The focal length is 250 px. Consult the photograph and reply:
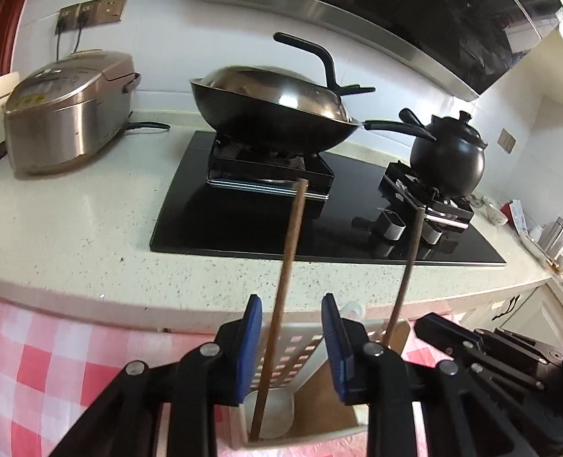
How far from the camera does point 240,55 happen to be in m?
0.572

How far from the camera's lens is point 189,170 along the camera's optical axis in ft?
1.356

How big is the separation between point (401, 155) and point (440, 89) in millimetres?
318

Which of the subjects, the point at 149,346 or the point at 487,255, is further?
the point at 487,255

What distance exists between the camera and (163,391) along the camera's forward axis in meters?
0.060

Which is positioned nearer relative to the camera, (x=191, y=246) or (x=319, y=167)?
(x=191, y=246)

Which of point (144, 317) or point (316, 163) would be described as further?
point (316, 163)

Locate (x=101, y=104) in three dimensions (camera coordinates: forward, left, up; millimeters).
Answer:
(331, 326, 227)

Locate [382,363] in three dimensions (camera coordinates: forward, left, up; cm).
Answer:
(6.6, -3.1, -4.2)

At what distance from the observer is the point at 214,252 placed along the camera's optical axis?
278mm

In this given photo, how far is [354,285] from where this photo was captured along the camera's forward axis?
0.293 meters

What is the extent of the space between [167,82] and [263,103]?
1.608 ft

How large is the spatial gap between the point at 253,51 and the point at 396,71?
0.457m

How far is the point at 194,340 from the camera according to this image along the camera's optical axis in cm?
27.9

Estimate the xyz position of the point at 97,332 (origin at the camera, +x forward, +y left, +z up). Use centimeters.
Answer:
(23.9, 23.6, -12.8)

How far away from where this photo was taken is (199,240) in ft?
0.929

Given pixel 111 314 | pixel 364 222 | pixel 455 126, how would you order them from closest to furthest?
pixel 111 314 → pixel 364 222 → pixel 455 126

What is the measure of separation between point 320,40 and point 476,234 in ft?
2.336

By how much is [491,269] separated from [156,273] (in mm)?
663

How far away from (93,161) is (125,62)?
0.720 ft

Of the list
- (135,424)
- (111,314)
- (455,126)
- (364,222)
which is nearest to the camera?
(135,424)

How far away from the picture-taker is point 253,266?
279 millimetres

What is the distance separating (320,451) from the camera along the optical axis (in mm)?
195
